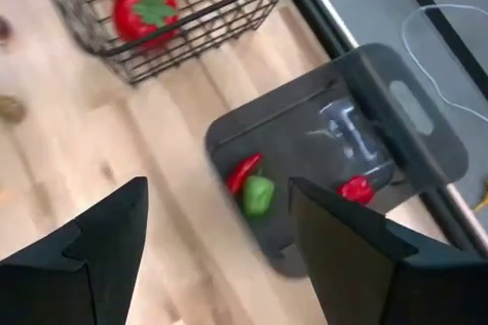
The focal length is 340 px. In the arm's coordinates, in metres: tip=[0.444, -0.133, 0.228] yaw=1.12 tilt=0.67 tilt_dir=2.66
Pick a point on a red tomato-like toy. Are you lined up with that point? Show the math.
Red tomato-like toy: at (145, 9)
Spot straight below the gripper: (199, 227)
Gap right in the picture ≈ -0.054 m
Gap up in the picture ≈ 0.193 m
Picture right, in the arm's axes = (cos(yaw), sin(yaw)) = (cos(1.12), sin(1.12)) = (0.436, 0.900)
Picture up, in the arm's axes = (-sin(yaw), cos(yaw)) = (-0.900, 0.436)
Move = gap right · picture right + gap up · picture up = -0.054 · (0.436, 0.900) + 0.193 · (-0.900, 0.436) = (-0.197, 0.036) m
Target = tip + move = (0.444, -0.133) + (-0.197, 0.036) = (0.247, -0.097) m
Length of the move = √((-0.197)² + 0.036²) = 0.200 m
Lined up (within 0.02 m)? 0.200 ≥ 0.02, so no
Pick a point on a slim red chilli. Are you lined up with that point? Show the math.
Slim red chilli: at (241, 172)
Spot straight below the gripper: (199, 227)
Gap right in the picture ≈ 0.040 m
Gap up in the picture ≈ 0.050 m
Picture right, in the arm's axes = (cos(yaw), sin(yaw)) = (cos(1.12), sin(1.12)) = (0.436, 0.900)
Picture up, in the arm's axes = (-sin(yaw), cos(yaw)) = (-0.900, 0.436)
Move = gap right · picture right + gap up · picture up = 0.040 · (0.436, 0.900) + 0.050 · (-0.900, 0.436) = (-0.028, 0.058) m
Target = tip + move = (0.444, -0.133) + (-0.028, 0.058) = (0.416, -0.075) m
Length of the move = √((-0.028)² + 0.058²) = 0.064 m
Lined up (within 0.02 m)? 0.064 ≥ 0.02, so no
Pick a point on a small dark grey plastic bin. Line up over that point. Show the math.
Small dark grey plastic bin: at (335, 151)
Spot straight below the gripper: (199, 227)
Gap right in the picture ≈ 0.144 m
Gap up in the picture ≈ 0.080 m
Picture right, in the arm's axes = (cos(yaw), sin(yaw)) = (cos(1.12), sin(1.12)) = (0.436, 0.900)
Picture up, in the arm's axes = (-sin(yaw), cos(yaw)) = (-0.900, 0.436)
Move = gap right · picture right + gap up · picture up = 0.144 · (0.436, 0.900) + 0.080 · (-0.900, 0.436) = (-0.009, 0.164) m
Target = tip + move = (0.444, -0.133) + (-0.009, 0.164) = (0.435, 0.031) m
Length of the move = √((-0.009)² + 0.164²) = 0.164 m
Lined up to begin with (within 0.02 m)? 0.164 ≥ 0.02, so no
